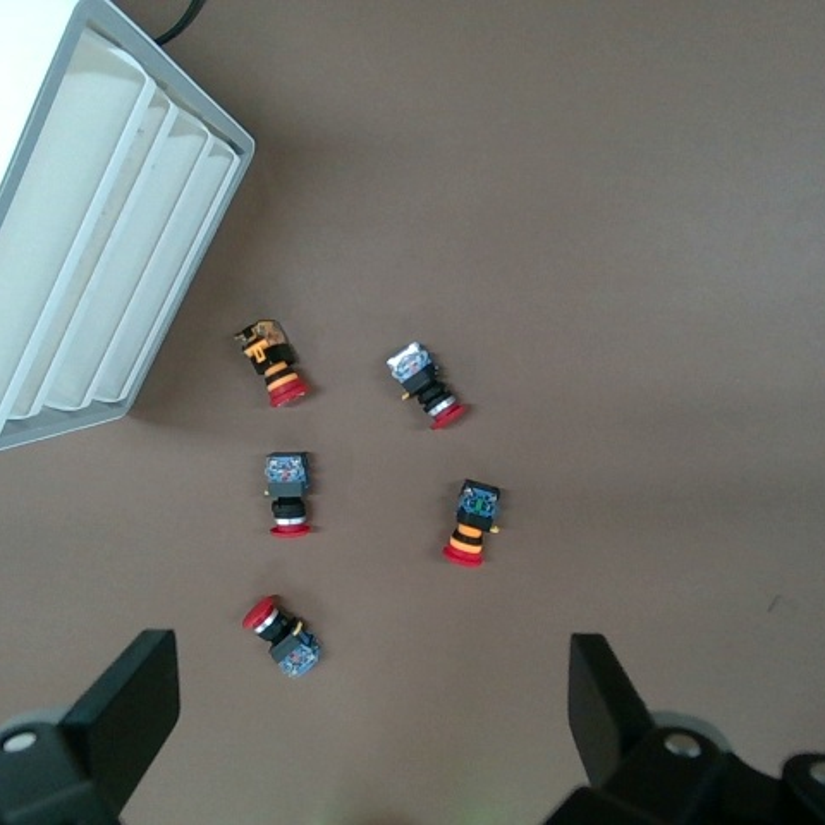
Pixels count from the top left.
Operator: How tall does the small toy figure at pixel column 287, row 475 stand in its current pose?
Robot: 0.027 metres
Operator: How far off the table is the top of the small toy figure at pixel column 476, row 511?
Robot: 0.028 metres
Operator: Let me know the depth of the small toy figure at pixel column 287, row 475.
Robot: 0.617 metres
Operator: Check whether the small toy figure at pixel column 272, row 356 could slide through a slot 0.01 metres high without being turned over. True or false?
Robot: false
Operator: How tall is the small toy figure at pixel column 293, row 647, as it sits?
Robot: 0.026 metres
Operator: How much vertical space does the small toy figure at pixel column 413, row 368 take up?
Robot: 0.027 metres
